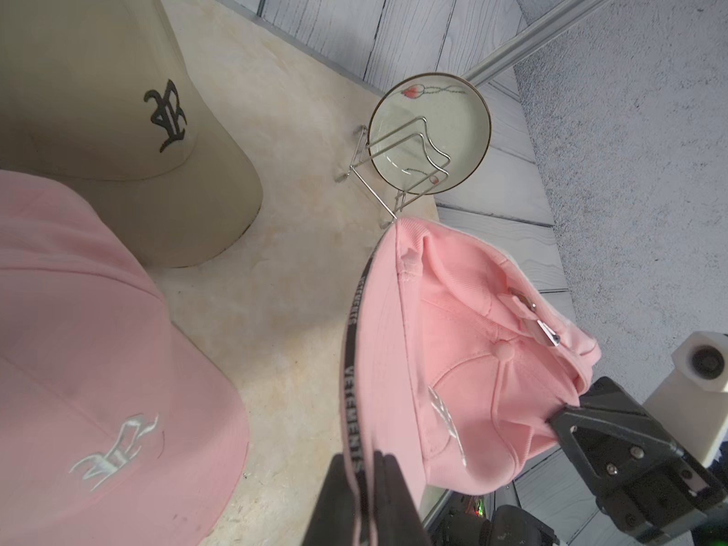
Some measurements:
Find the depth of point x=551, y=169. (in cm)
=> 62.9 cm or so.
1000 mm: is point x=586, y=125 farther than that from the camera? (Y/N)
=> N.
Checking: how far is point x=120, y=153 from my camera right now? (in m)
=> Its depth is about 0.210 m.
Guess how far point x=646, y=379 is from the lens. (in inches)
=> The camera is 22.1 in from point x=646, y=379.
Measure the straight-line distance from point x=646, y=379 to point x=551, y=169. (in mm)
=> Around 404 mm, point to point.
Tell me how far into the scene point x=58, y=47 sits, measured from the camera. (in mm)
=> It's about 168 mm away.
